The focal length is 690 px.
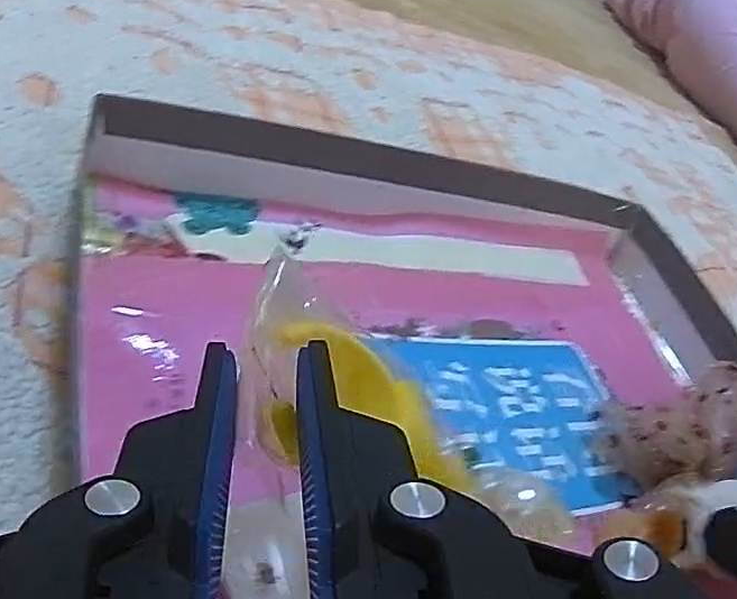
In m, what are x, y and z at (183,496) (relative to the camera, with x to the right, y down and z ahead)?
(-0.022, 0.025, 0.083)

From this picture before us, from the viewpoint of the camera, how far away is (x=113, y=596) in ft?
0.22

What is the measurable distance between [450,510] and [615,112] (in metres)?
0.63

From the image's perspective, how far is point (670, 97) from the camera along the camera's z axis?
837 mm

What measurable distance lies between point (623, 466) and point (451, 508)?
0.20 meters

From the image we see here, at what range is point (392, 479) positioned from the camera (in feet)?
0.30

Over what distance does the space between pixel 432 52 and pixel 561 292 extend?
25.7 centimetres

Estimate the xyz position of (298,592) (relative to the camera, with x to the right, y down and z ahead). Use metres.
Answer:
(-0.015, 0.074, 0.161)

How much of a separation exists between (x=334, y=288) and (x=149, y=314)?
7.8 cm

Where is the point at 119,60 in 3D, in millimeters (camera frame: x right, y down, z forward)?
(-126, -121, 320)

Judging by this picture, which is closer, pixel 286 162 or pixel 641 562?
pixel 641 562

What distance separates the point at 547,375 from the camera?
0.938 ft

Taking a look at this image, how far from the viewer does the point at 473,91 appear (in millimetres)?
473

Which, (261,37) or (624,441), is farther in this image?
(261,37)

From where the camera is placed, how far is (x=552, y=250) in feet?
1.19

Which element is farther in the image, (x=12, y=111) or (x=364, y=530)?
(x=12, y=111)

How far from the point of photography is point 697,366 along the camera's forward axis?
13.13 inches

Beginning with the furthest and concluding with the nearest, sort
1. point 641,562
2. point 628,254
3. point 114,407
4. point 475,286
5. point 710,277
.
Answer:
1. point 710,277
2. point 628,254
3. point 475,286
4. point 114,407
5. point 641,562

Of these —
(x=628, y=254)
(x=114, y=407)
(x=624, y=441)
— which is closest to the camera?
(x=114, y=407)

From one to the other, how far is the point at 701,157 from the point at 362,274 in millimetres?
533

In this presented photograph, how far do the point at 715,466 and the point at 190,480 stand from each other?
0.25 meters

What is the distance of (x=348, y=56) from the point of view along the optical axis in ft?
1.40

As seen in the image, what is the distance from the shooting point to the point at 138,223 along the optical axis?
0.813ft
